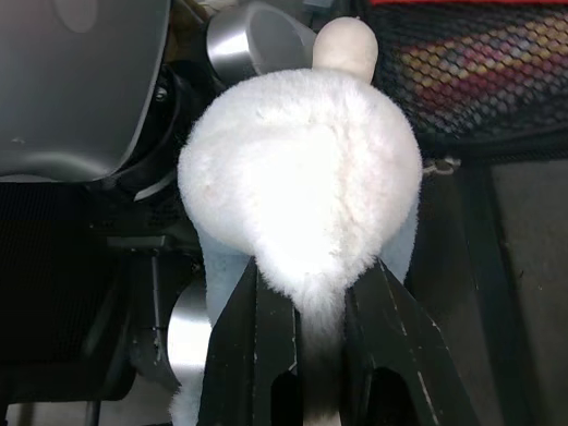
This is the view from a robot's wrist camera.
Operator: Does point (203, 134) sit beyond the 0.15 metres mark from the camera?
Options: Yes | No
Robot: No
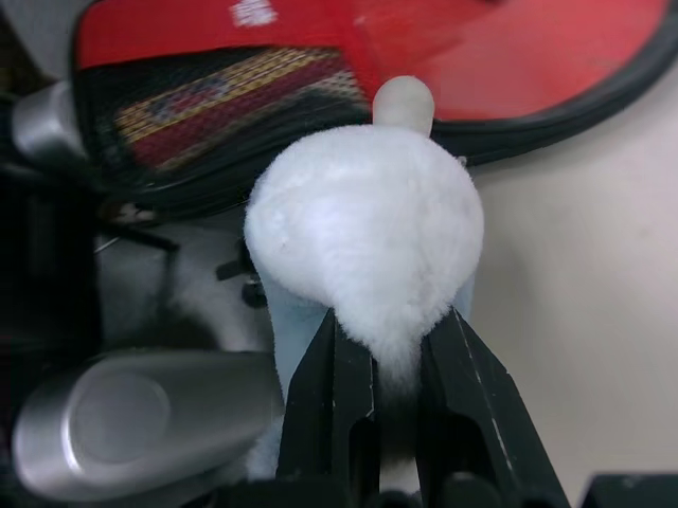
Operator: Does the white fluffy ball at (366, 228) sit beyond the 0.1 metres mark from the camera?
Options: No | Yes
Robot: No
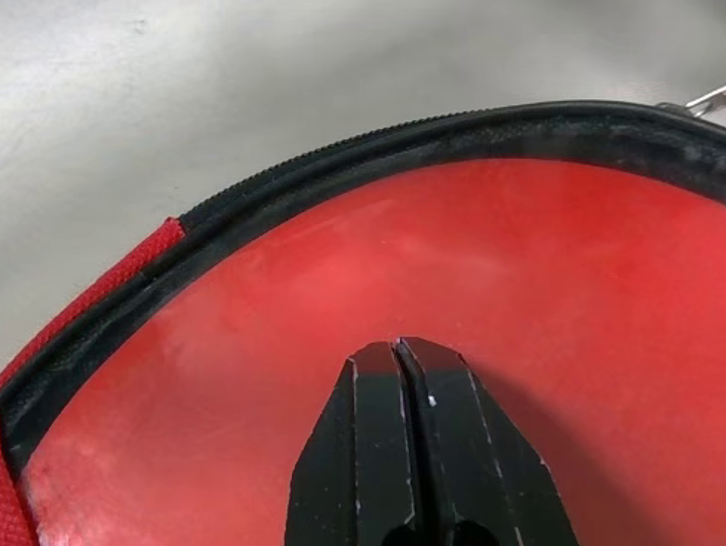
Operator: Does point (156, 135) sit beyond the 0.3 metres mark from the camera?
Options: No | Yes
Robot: No
